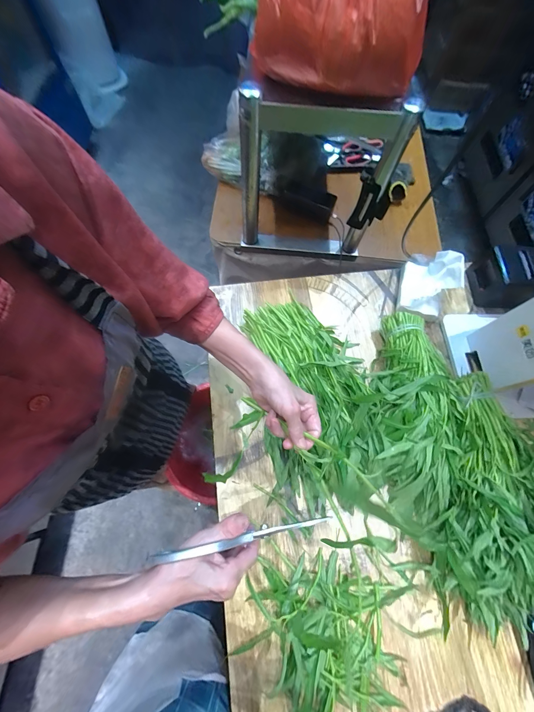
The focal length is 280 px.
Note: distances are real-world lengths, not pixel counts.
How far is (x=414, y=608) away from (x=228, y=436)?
414mm

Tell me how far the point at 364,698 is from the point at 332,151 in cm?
115.2

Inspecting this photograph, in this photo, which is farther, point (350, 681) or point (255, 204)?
point (255, 204)

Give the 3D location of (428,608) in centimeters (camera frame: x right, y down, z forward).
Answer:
(26.2, 41.1, 45.1)

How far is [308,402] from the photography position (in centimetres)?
37.2

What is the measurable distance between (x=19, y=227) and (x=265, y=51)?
472mm

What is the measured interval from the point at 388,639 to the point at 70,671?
3.647ft

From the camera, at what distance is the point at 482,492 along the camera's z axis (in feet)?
1.448

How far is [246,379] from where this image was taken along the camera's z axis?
384mm

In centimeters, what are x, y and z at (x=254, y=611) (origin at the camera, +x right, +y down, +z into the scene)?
(-2.0, 41.4, 44.8)

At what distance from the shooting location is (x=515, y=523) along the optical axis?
1.340 feet

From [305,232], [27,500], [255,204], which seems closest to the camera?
[27,500]

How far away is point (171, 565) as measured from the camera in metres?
0.280

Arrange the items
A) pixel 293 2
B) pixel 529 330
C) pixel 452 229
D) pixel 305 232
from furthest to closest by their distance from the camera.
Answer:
pixel 452 229 > pixel 305 232 > pixel 529 330 > pixel 293 2

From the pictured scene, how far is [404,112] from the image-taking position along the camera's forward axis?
1.391 feet

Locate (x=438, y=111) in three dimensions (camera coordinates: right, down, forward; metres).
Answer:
(1.145, -1.631, 1.845)

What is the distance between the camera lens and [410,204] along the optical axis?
0.742 meters

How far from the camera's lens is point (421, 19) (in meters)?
0.383

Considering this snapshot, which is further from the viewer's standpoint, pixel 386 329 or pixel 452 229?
pixel 452 229

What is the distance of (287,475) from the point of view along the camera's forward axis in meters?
0.519

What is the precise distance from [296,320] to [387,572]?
0.476m

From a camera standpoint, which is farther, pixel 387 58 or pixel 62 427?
pixel 387 58

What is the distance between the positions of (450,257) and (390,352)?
234mm
